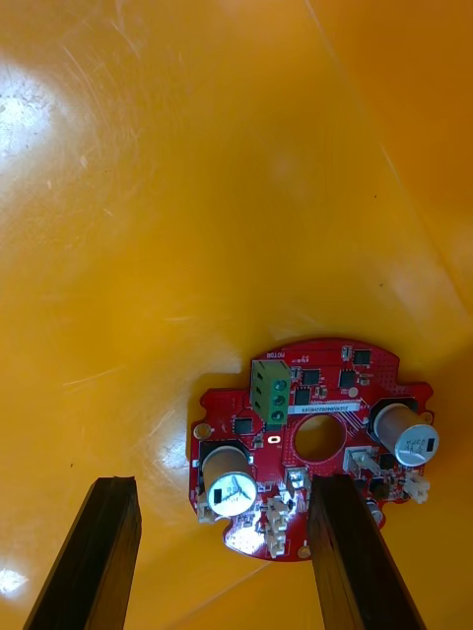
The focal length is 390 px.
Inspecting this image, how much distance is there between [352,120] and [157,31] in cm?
5.5

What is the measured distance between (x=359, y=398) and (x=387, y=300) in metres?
0.035

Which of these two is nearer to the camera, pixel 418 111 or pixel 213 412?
pixel 418 111

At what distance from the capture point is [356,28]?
9.4cm

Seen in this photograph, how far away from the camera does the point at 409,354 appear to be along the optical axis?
13.8 centimetres

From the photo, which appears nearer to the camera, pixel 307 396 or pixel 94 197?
pixel 94 197

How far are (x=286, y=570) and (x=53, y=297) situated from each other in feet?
0.488

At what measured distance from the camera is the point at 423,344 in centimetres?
13.7

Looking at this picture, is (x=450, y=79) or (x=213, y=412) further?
(x=213, y=412)

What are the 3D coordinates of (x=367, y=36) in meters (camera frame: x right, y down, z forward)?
(0.035, -0.067, 0.095)

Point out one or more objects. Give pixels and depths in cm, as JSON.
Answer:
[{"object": "red circuit board", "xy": [316, 442], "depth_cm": 13.8}]

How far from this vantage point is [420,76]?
101 mm

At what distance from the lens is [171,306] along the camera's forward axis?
0.118m

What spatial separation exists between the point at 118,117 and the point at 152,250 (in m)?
0.035

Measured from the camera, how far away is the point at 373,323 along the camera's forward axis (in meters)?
0.131

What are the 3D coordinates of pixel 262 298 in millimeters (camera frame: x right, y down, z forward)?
(11, -2, 121)

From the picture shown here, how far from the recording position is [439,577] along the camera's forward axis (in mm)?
132

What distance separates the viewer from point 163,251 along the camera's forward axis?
0.365 ft
